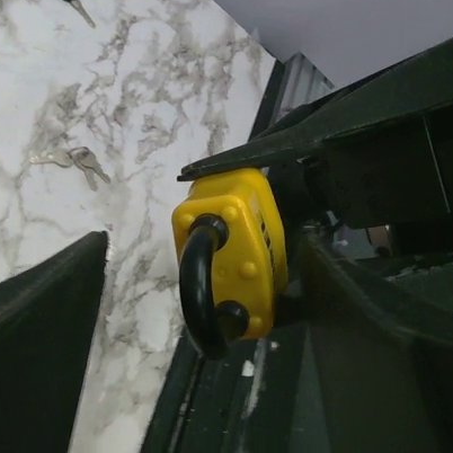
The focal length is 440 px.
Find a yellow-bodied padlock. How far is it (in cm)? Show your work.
Pixel: (248, 273)
Endpoints: (214, 176), (252, 337)
Apparent span = sqrt((252 - 214)**2 + (337 - 176)**2) = 165 px
True span ~ 5.1 cm
Distance = focal length * true span / apparent span = 440 * 5.1 / 165 = 13.6 cm
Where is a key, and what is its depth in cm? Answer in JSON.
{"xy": [58, 157], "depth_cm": 40.5}
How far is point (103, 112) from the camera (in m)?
0.456
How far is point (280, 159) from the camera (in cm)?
14.9
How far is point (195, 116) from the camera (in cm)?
54.1
